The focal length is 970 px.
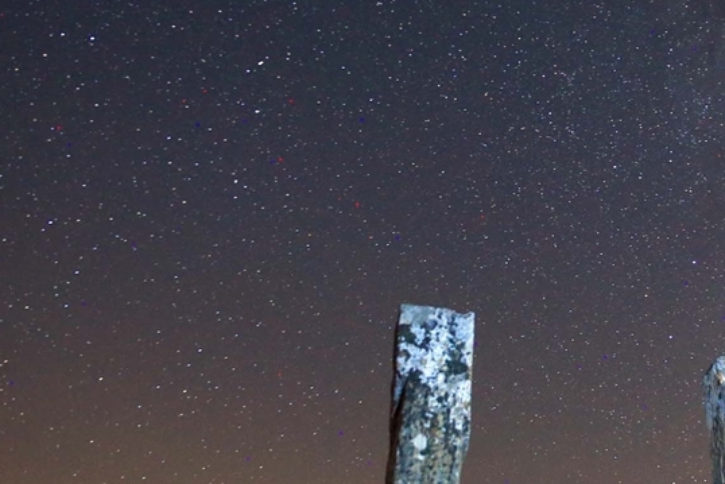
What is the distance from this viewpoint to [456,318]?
7.96 metres

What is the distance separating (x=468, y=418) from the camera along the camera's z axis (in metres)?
7.54

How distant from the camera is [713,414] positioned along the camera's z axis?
824cm

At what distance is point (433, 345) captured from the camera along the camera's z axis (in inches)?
306

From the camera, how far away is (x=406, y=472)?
732 cm

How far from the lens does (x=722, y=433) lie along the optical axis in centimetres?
801

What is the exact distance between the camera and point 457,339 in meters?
7.83

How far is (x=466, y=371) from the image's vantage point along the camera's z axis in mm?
7717
